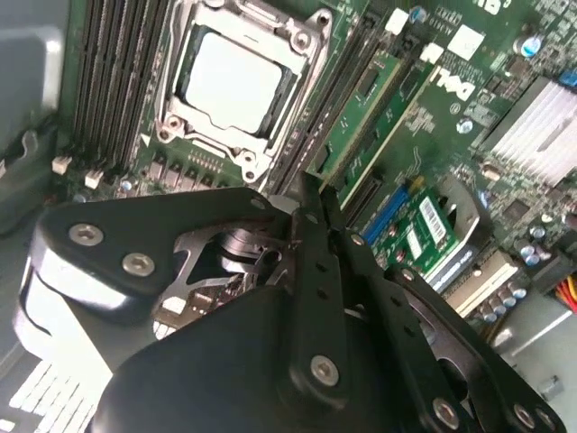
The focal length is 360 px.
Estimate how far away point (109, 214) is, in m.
0.08
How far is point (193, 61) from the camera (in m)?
0.18
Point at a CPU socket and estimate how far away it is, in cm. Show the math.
Location: (239, 80)
Endpoints: (164, 73), (306, 99)
Apparent size = √((306 − 164)² + (99 − 73)²) = 144 px
True size ≈ 7.7 cm
Distance from the camera = focal length × true size ÷ apparent size = 360 × 7.7 ÷ 144 = 19.2 cm
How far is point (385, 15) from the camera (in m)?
0.17
